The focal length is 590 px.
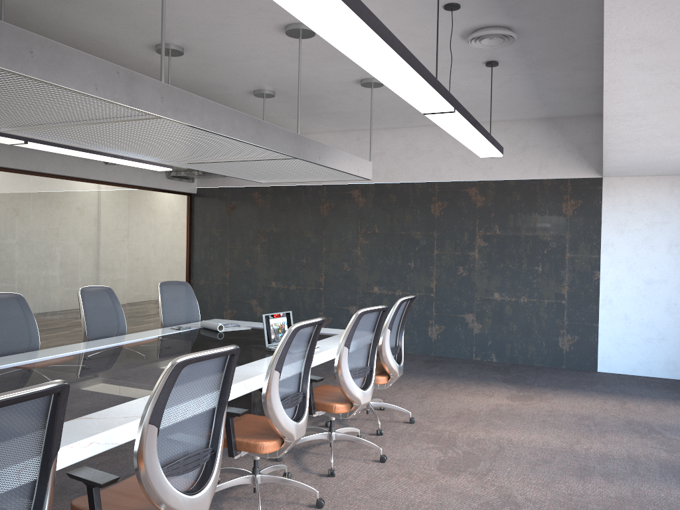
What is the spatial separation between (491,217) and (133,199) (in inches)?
212

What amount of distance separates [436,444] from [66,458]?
10.1 ft

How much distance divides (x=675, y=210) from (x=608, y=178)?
873mm

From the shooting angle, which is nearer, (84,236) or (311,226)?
(84,236)

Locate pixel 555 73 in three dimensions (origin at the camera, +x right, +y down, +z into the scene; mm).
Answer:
(2153, -1815, 5884)

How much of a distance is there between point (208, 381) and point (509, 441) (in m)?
3.18

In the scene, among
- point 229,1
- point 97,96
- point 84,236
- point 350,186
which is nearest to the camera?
point 97,96

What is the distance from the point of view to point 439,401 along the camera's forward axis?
6075 mm

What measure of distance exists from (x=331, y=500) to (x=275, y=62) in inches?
157

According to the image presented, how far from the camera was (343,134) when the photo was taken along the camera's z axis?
9.16 m

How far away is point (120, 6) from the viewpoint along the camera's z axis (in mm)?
4418

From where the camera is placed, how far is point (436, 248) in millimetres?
8580

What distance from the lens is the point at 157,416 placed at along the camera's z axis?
229 cm

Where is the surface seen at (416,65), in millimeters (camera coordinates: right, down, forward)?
(381, -950, 2951)

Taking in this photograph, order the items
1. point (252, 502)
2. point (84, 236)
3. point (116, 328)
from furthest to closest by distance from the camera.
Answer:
point (84, 236) → point (116, 328) → point (252, 502)

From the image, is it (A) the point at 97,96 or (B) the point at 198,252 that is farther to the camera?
(B) the point at 198,252

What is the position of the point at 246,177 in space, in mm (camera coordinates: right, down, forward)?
(-1036, -853, 6492)

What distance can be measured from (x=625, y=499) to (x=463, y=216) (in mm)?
5108

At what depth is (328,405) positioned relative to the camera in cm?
419

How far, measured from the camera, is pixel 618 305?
25.0 feet

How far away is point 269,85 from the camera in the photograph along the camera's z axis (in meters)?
6.54

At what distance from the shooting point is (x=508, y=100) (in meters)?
7.01

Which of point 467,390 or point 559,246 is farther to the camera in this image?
point 559,246
